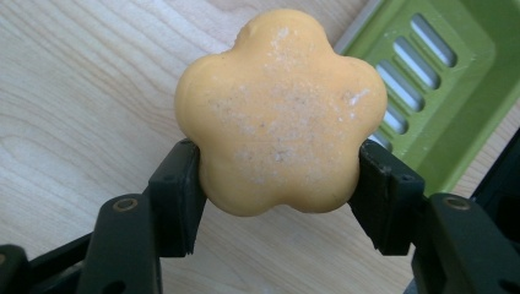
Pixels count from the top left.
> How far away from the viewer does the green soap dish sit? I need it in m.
0.168
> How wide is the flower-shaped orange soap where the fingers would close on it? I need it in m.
0.060
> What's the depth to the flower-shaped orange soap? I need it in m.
0.071
